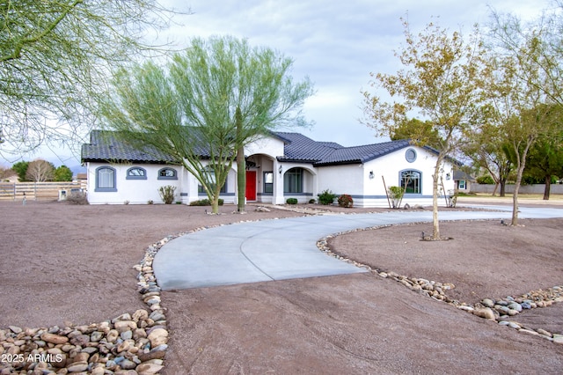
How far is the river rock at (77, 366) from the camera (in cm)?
366.0
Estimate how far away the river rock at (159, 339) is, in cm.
417.4
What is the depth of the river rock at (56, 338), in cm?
407.4
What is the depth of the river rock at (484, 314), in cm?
552.3
